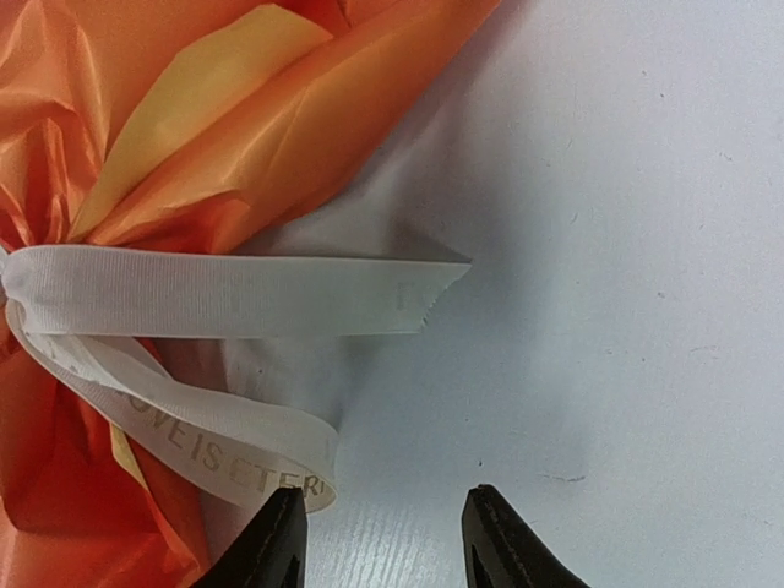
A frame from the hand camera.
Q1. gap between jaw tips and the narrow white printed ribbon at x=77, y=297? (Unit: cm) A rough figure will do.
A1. That's about 9 cm.

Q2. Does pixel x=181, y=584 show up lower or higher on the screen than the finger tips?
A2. Pixel x=181, y=584 is lower in the photo.

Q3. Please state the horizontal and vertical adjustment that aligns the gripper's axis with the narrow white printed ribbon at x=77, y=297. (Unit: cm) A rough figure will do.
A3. The gripper should go 8 cm to the left and 5 cm up.

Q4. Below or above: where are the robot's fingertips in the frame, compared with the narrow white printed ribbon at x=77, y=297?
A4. The robot's fingertips appear below the narrow white printed ribbon at x=77, y=297 in the frame.

